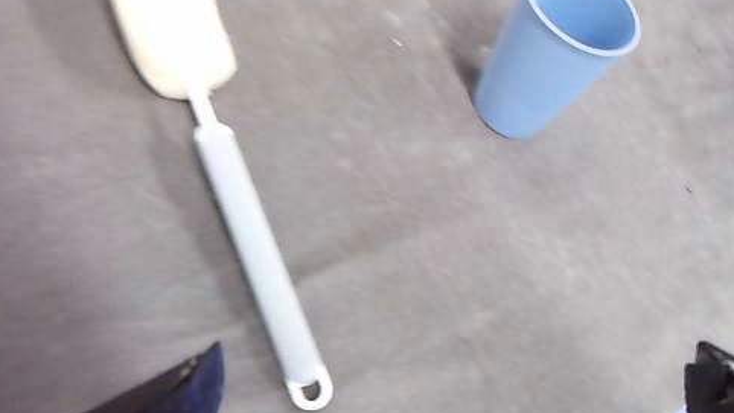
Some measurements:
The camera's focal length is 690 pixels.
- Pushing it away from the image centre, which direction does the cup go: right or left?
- right
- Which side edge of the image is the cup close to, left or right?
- right
